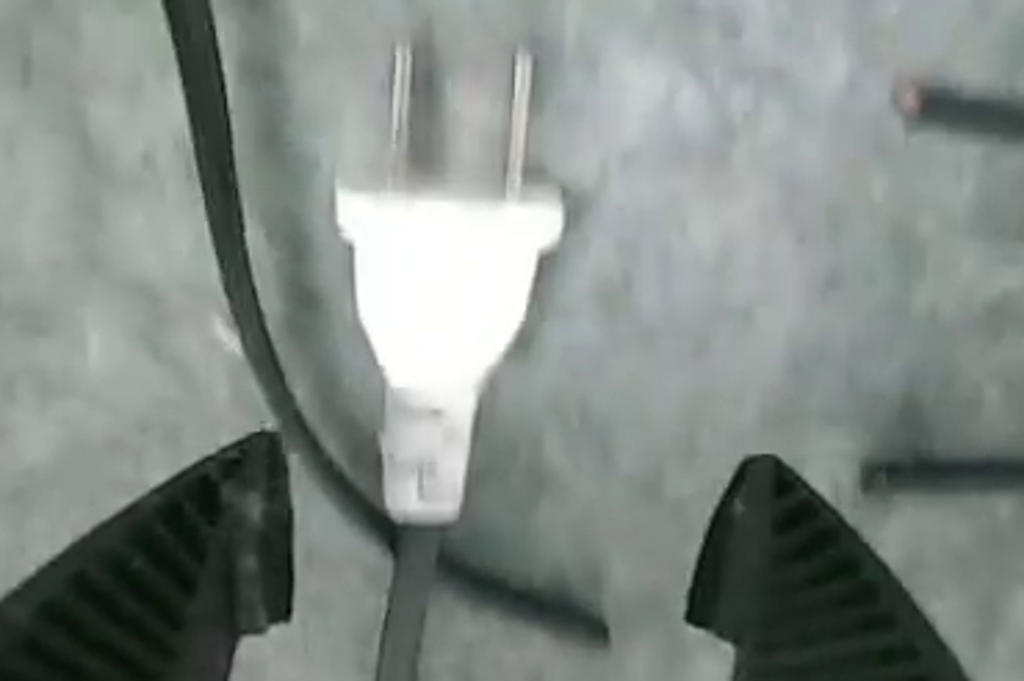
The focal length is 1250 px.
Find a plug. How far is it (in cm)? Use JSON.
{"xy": [441, 256], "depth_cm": 14.4}
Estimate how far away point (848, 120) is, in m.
0.144
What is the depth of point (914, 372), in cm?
16.1
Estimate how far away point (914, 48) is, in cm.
14.1
